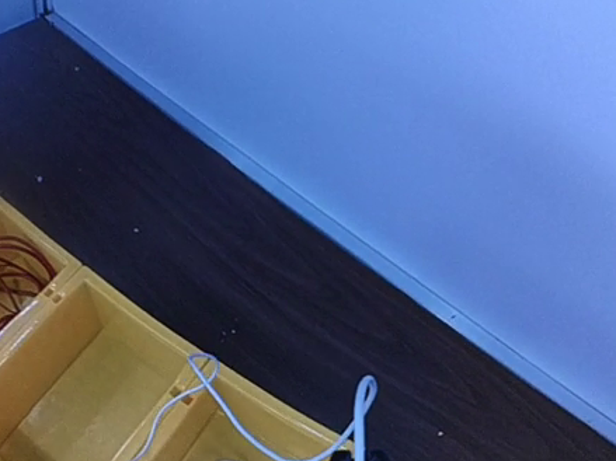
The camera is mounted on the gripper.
In this image, the depth of the surface at (407,447) is roughly 36 cm.
Seen from the camera, the surface at (463,196) lies at a depth of 39 cm.
The distance between the lens and the surface at (402,18) is 33 cm.
From the lens, the surface at (406,338) is about 43 cm away.
The depth at the surface at (341,222) is 51 cm.
The camera sees the surface at (66,377) at a depth of 35 cm.
The camera sees the surface at (253,358) at a depth of 39 cm.
The surface at (66,377) lies at a distance from the surface at (463,196) of about 37 cm.
